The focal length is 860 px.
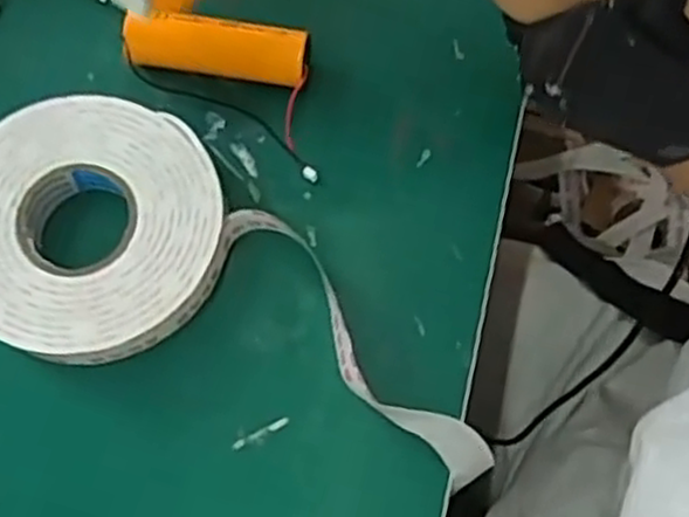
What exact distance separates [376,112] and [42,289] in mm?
145

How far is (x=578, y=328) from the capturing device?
0.535 m

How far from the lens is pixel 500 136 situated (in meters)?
0.341

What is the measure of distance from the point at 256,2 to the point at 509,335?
27.6 centimetres

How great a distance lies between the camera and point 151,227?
12.49 inches

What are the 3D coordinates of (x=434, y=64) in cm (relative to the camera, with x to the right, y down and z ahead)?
(3.8, -8.1, 35.8)

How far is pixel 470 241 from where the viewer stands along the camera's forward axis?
12.93 inches

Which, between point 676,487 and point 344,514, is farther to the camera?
point 344,514

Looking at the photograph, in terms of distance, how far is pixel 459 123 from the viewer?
0.346 metres

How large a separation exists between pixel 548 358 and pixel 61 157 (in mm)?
331

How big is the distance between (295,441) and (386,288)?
6.7cm

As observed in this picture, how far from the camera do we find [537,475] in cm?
42.1

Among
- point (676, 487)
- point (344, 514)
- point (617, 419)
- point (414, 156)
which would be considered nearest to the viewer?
point (676, 487)

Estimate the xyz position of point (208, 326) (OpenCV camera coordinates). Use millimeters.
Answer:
(-51, 26, 326)

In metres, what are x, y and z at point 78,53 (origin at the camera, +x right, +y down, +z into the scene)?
(-0.109, -0.084, 0.359)

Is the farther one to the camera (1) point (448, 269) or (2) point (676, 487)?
(1) point (448, 269)

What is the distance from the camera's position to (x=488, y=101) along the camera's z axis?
1.133 ft

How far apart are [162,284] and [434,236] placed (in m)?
0.104

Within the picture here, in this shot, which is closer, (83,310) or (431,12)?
(83,310)

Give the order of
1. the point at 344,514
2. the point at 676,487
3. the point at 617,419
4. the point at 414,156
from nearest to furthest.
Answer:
the point at 676,487 → the point at 344,514 → the point at 414,156 → the point at 617,419

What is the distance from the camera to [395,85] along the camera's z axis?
356 mm

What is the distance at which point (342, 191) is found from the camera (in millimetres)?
341

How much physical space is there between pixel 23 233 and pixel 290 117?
0.110 metres
